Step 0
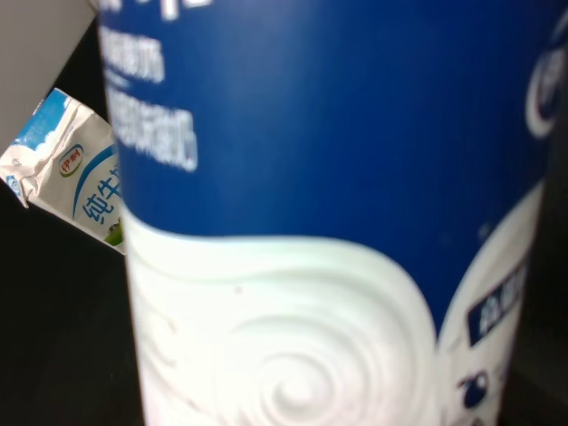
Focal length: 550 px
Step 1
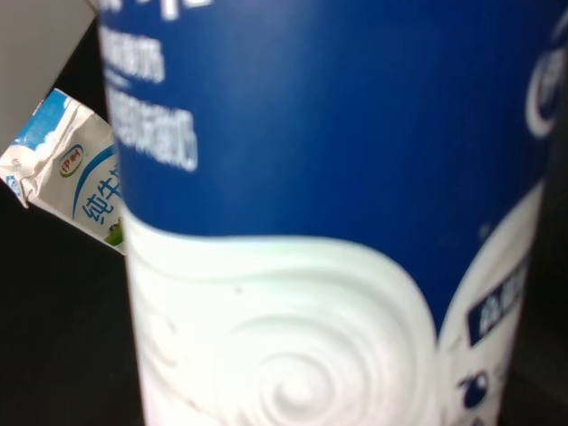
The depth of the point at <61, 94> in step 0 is 33.5 cm.
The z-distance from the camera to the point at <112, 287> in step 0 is 41.2 cm.
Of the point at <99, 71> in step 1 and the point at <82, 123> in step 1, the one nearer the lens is the point at <82, 123> in step 1.
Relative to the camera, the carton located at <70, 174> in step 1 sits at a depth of 34.8 cm.
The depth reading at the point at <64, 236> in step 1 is 44.3 cm.
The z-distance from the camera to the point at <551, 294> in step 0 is 32.3 cm.
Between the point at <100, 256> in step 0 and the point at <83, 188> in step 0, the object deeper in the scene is the point at <100, 256> in step 0.
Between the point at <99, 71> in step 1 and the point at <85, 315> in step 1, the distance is 22.6 cm.
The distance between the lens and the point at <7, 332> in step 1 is 42.2 cm.
